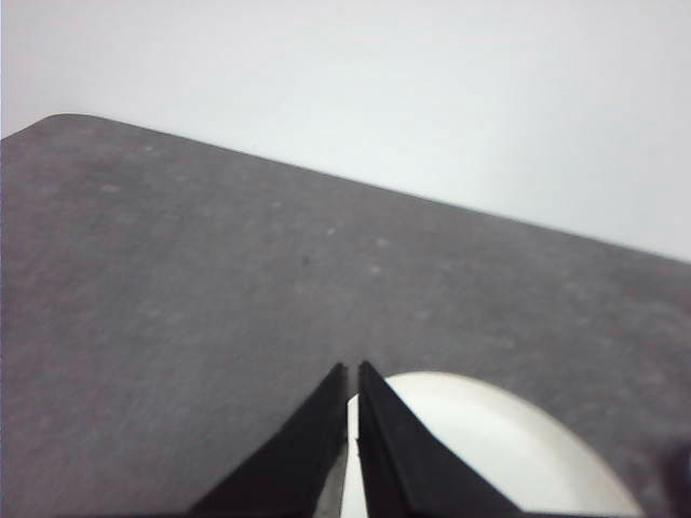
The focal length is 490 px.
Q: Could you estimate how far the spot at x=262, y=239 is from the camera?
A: Approx. 52.1 cm
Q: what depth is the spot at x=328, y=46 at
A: Approx. 66.3 cm
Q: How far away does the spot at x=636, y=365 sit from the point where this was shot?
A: Approx. 51.2 cm
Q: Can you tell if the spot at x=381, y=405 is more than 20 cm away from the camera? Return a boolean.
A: False
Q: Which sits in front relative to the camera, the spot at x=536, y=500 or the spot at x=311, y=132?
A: The spot at x=536, y=500
